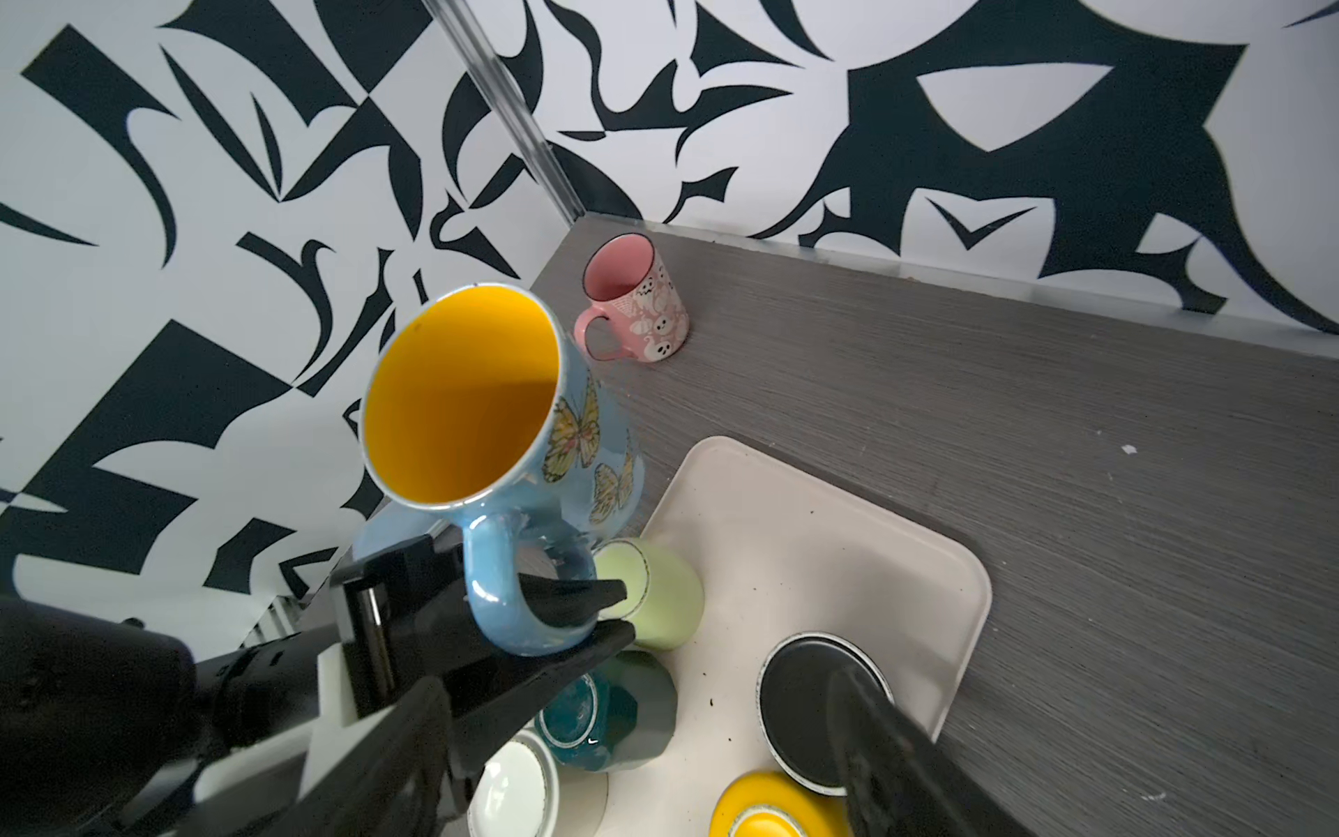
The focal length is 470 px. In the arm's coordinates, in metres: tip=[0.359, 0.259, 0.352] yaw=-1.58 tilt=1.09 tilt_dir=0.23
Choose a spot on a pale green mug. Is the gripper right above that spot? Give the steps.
Pale green mug: pixel (655, 594)
Spot straight below the gripper: (805, 724)
Gap right in the picture ≈ -0.094 m
Gap up in the picture ≈ 0.080 m
Picture right, in the arm's axes = (cos(yaw), sin(yaw)) = (cos(-1.58), sin(-1.58)) = (-0.009, -1.000)
Picture up, in the arm's axes = (-sin(yaw), cos(yaw)) = (1.000, -0.009)
Move = gap right · picture right + gap up · picture up = -0.094 · (-0.009, -1.000) + 0.080 · (1.000, -0.009) = (0.081, 0.093) m
Target = tip + move = (0.359, 0.259) + (0.081, 0.093) = (0.440, 0.352) m
Distance to move = √(0.081² + 0.093²) = 0.123 m
Lined up (within 0.02 m)? 0.123 ≥ 0.02, so no
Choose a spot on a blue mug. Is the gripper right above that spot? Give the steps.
Blue mug: pixel (580, 442)
Spot straight below the gripper: (805, 724)
Gap right in the picture ≈ -0.033 m
Gap up in the picture ≈ 0.076 m
Picture right, in the arm's axes = (cos(yaw), sin(yaw)) = (cos(-1.58), sin(-1.58)) = (-0.009, -1.000)
Picture up, in the arm's axes = (-sin(yaw), cos(yaw)) = (1.000, -0.009)
Move = gap right · picture right + gap up · picture up = -0.033 · (-0.009, -1.000) + 0.076 · (1.000, -0.009) = (0.076, 0.032) m
Target = tip + move = (0.359, 0.259) + (0.076, 0.032) = (0.435, 0.291) m
Distance to move = √(0.076² + 0.032²) = 0.082 m
Lined up (within 0.02 m)? 0.082 ≥ 0.02, so no
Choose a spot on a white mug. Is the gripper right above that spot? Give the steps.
White mug: pixel (511, 789)
Spot straight below the gripper: (805, 724)
Gap right in the picture ≈ -0.217 m
Gap up in the picture ≈ -0.033 m
Picture right, in the arm's axes = (cos(yaw), sin(yaw)) = (cos(-1.58), sin(-1.58)) = (-0.009, -1.000)
Picture up, in the arm's axes = (-sin(yaw), cos(yaw)) = (1.000, -0.009)
Move = gap right · picture right + gap up · picture up = -0.217 · (-0.009, -1.000) + (-0.033) · (1.000, -0.009) = (-0.031, 0.217) m
Target = tip + move = (0.359, 0.259) + (-0.031, 0.217) = (0.328, 0.476) m
Distance to move = √((-0.031)² + 0.217²) = 0.219 m
Lined up (within 0.02 m)? 0.219 ≥ 0.02, so no
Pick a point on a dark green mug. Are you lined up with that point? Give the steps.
Dark green mug: pixel (609, 706)
Spot straight below the gripper: (805, 724)
Gap right in the picture ≈ -0.126 m
Gap up in the picture ≈ 0.013 m
Picture right, in the arm's axes = (cos(yaw), sin(yaw)) = (cos(-1.58), sin(-1.58)) = (-0.009, -1.000)
Picture up, in the arm's axes = (-sin(yaw), cos(yaw)) = (1.000, -0.009)
Move = gap right · picture right + gap up · picture up = -0.126 · (-0.009, -1.000) + 0.013 · (1.000, -0.009) = (0.014, 0.126) m
Target = tip + move = (0.359, 0.259) + (0.014, 0.126) = (0.373, 0.385) m
Distance to move = √(0.014² + 0.126²) = 0.127 m
Lined up (within 0.02 m)? 0.127 ≥ 0.02, so no
